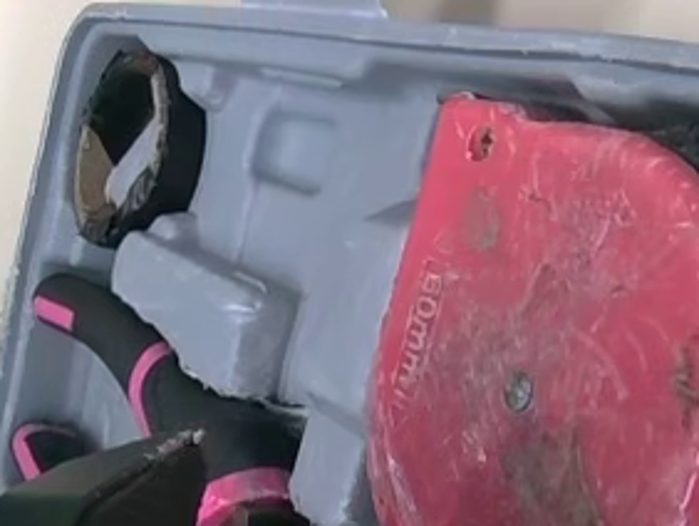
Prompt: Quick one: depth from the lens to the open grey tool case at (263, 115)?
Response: ~0.177 m.

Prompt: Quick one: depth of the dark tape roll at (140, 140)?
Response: ~0.205 m.

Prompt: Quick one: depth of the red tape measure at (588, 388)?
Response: ~0.092 m.

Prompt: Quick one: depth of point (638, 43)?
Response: ~0.097 m.

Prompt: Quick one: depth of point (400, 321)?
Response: ~0.119 m.

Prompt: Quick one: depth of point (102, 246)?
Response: ~0.211 m.

